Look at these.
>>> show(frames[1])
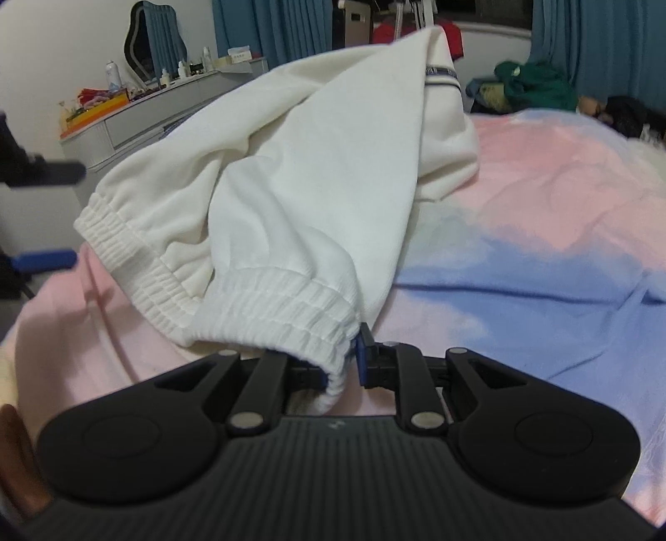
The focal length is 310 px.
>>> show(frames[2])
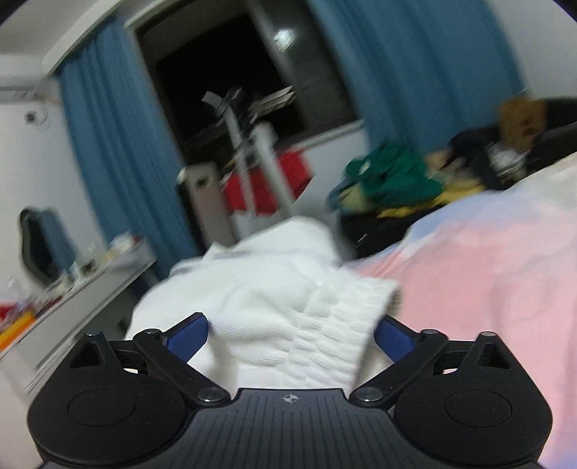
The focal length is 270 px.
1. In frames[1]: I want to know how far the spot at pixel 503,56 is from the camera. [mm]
1261
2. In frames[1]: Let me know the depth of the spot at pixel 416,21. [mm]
895
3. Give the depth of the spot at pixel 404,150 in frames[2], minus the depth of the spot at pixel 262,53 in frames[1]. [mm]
-406
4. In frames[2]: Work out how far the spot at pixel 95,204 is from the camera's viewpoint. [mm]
1649
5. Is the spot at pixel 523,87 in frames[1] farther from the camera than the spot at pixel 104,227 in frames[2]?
no
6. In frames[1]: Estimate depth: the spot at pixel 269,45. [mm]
1599
